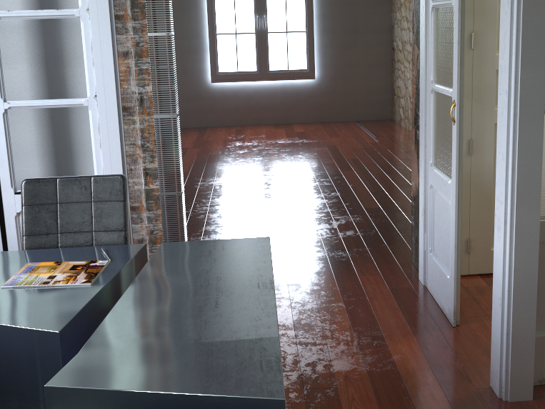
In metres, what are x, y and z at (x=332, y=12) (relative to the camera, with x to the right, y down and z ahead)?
(0.91, -2.91, 9.34)

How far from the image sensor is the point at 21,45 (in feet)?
11.1

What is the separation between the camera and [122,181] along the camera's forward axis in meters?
2.67

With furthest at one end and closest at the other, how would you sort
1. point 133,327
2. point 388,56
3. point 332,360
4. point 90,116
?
point 388,56
point 90,116
point 332,360
point 133,327

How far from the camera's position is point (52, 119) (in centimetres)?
350

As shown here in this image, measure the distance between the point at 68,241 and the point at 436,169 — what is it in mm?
1873

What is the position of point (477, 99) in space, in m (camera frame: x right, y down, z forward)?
(1.16, -0.59, 3.50)

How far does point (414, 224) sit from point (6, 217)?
2.31 meters

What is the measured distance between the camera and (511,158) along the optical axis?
2314mm

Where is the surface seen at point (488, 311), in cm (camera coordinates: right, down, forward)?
(114, 56, 335)

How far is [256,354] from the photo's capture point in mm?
1722

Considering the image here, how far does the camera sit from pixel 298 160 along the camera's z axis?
23.4 feet

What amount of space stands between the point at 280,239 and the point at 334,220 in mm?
584

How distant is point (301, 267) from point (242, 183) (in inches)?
90.1

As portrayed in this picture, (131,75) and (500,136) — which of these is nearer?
(500,136)

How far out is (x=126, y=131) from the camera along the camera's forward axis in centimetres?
317

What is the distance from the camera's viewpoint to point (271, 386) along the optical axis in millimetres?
1572

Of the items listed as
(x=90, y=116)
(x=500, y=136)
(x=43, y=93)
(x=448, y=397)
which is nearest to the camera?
(x=500, y=136)

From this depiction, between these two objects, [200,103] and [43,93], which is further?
[200,103]

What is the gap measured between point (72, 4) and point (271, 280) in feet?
6.71

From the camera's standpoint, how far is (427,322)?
327 cm

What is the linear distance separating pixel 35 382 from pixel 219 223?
307 centimetres

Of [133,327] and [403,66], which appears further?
[403,66]
